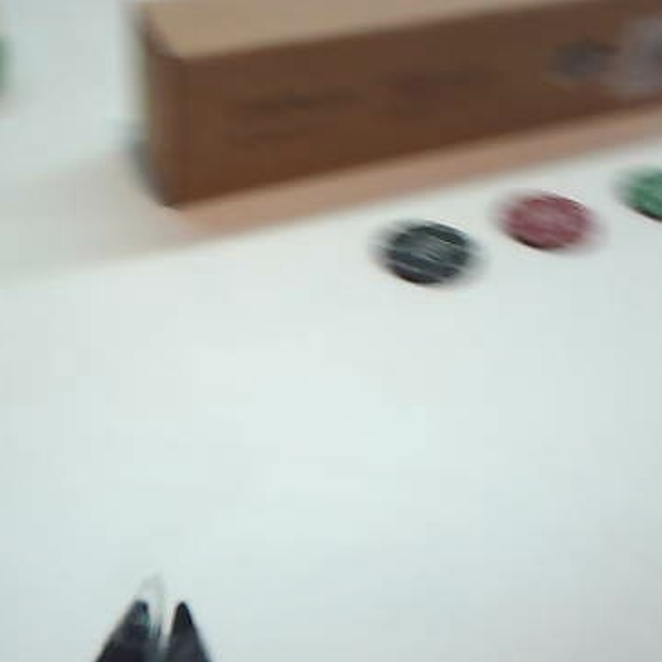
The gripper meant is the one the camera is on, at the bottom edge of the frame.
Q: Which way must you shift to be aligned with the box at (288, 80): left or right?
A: right
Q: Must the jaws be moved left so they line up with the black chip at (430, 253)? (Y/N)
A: N
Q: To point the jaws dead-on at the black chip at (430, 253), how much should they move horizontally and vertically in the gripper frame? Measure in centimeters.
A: right by 8.3, down by 6.0
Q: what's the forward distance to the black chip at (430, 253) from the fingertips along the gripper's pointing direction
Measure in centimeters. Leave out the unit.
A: 23.0
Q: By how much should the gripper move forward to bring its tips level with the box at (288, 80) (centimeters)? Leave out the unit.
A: 26.7
